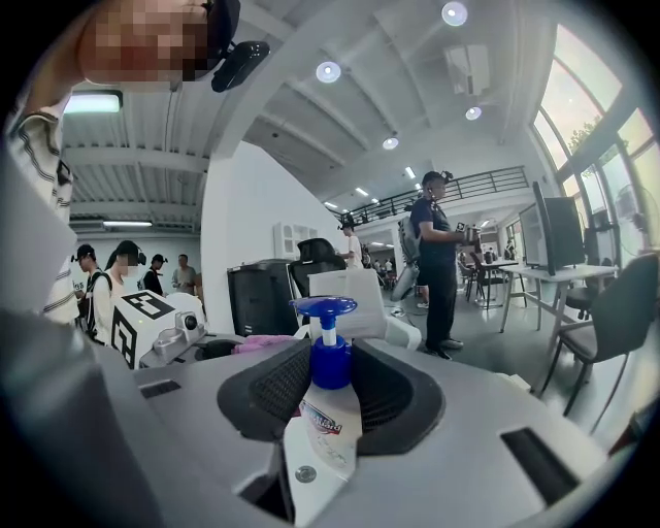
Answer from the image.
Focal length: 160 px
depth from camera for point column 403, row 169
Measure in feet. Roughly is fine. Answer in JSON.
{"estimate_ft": 17}
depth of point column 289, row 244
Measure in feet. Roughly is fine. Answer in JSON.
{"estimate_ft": 9}
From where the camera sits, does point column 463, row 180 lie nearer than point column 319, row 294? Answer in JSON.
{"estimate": false}
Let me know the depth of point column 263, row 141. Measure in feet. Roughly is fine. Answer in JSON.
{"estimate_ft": 14}
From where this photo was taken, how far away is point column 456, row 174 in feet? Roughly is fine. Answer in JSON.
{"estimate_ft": 13}
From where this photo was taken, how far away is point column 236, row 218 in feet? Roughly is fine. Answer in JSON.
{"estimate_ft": 7}
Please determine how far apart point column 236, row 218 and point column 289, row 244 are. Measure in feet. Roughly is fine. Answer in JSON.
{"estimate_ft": 3}
